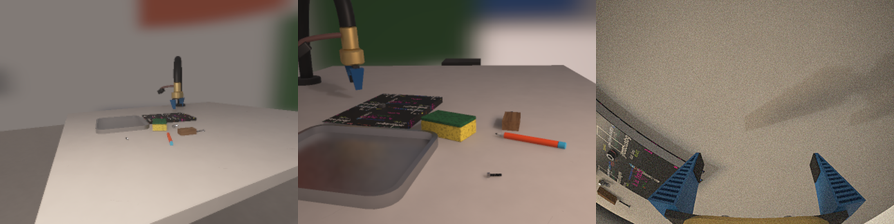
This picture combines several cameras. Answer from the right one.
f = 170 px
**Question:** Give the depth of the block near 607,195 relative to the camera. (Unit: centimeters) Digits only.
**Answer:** 30.0

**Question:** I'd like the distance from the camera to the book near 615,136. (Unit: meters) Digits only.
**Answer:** 0.159

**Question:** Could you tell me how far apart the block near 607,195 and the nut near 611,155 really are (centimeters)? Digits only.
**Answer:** 28.2

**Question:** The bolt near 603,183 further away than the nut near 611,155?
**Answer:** yes

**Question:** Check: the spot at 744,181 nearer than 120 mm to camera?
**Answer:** no

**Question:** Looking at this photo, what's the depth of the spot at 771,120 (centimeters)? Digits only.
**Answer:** 15.4

